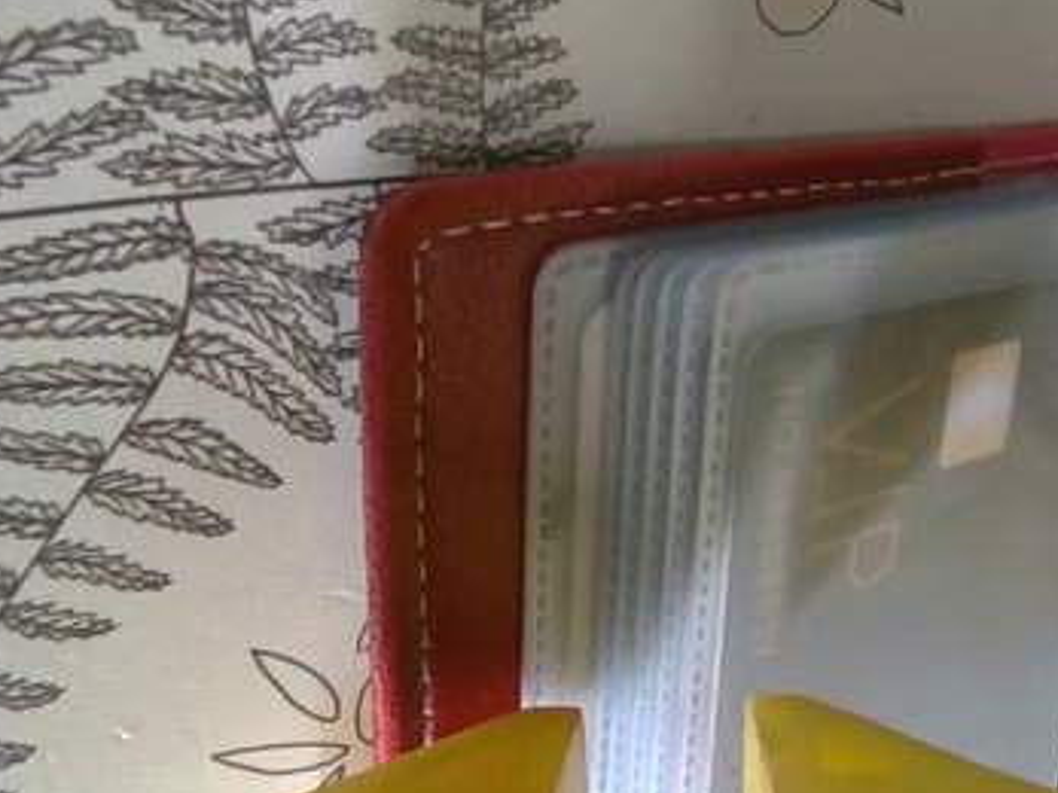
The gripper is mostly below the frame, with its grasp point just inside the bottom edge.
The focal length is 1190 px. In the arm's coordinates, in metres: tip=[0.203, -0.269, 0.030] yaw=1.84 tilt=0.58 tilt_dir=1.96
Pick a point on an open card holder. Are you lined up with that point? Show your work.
Open card holder: pixel (458, 443)
Going straight down, the gripper lands at: (642, 733)
Offset right in the picture ≈ -0.010 m
Offset up in the picture ≈ 0.027 m
Picture right, in the arm's axes = (cos(yaw), sin(yaw)) = (cos(1.84), sin(1.84)) = (-0.266, 0.964)
Picture up, in the arm's axes = (-sin(yaw), cos(yaw)) = (-0.964, -0.266)
Move = offset right × picture right + offset up × picture up = -0.010 × (-0.266, 0.964) + 0.027 × (-0.964, -0.266) = (-0.023, -0.017) m
Goal = tip + move = (0.203, -0.269) + (-0.023, -0.017) = (0.180, -0.286) m
Distance to move = √((-0.023)² + (-0.017)²) = 0.029 m
Lined up (within 0.02 m)? 0.029 ≥ 0.02, so no
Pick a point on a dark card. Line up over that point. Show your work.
Dark card: pixel (940, 477)
Going straight down, the gripper lands at: (642, 733)
Offset right in the picture ≈ 0.031 m
Offset up in the picture ≈ 0.015 m
Picture right, in the arm's axes = (cos(yaw), sin(yaw)) = (cos(1.84), sin(1.84)) = (-0.266, 0.964)
Picture up, in the arm's axes = (-sin(yaw), cos(yaw)) = (-0.964, -0.266)
Move = offset right × picture right + offset up × picture up = 0.031 × (-0.266, 0.964) + 0.015 × (-0.964, -0.266) = (-0.023, 0.026) m
Goal = tip + move = (0.203, -0.269) + (-0.023, 0.026) = (0.180, -0.243) m
Distance to move = √((-0.023)² + 0.026²) = 0.035 m
Lined up before moving (within 0.02 m)? 0.035 ≥ 0.02, so no
